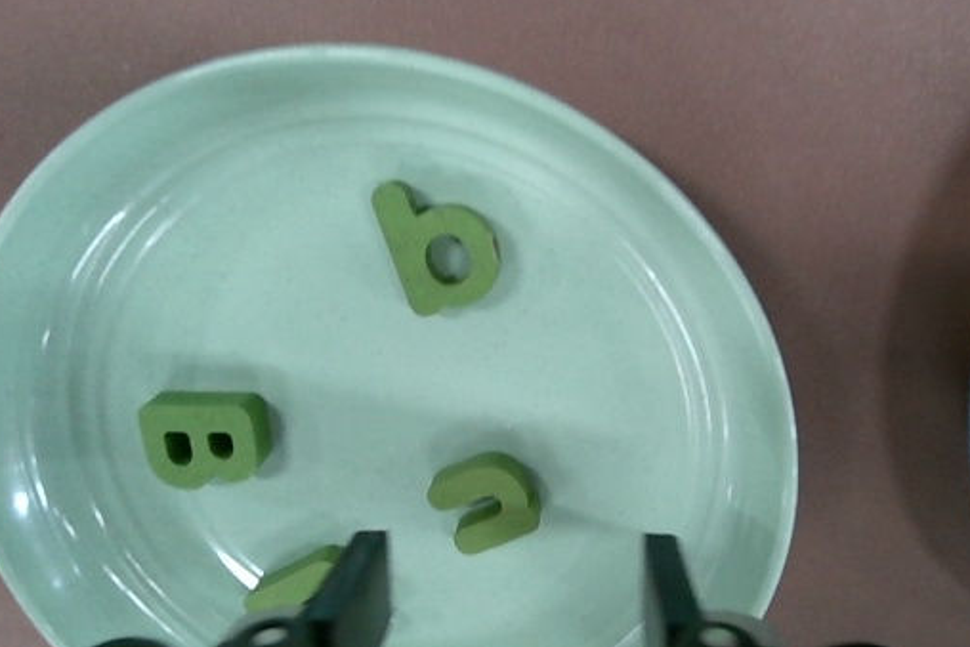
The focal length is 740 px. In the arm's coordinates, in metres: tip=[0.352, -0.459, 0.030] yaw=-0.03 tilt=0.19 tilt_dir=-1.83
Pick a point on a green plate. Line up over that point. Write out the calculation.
Green plate: at (60, 231)
Spot straight below the gripper: (523, 531)
Offset right in the image: about -0.100 m
Offset up in the image: about 0.081 m
Image right, in the arm's axes = (cos(yaw), sin(yaw)) = (cos(-0.03), sin(-0.03)) = (1.000, -0.030)
Image up, in the arm's axes = (-sin(yaw), cos(yaw)) = (0.030, 1.000)
Move = offset right * image right + offset up * image up = -0.100 * (1.000, -0.030) + 0.081 * (0.030, 1.000) = (-0.098, 0.084) m
Goal = tip + move = (0.352, -0.459) + (-0.098, 0.084) = (0.254, -0.375) m
Length of the move = sqrt((-0.098)^2 + 0.084^2) = 0.129 m
Lined up already (within 0.02 m)? 0.129 >= 0.02, so no
